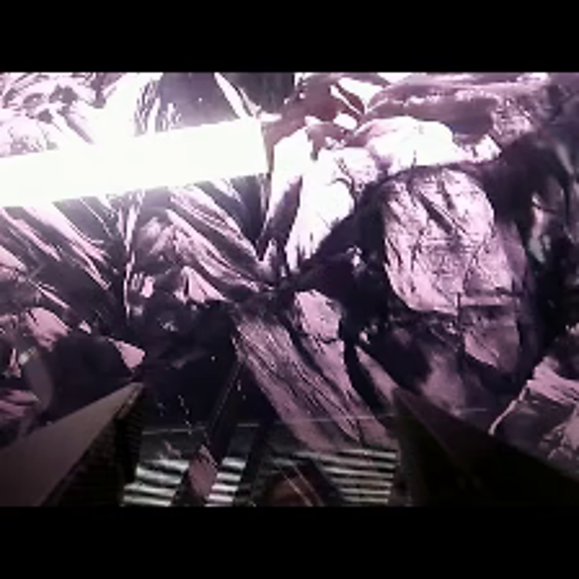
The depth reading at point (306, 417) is 38.8 centimetres.
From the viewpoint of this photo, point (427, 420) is 14.4 centimetres away.
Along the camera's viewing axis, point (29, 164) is 34.1 centimetres out.
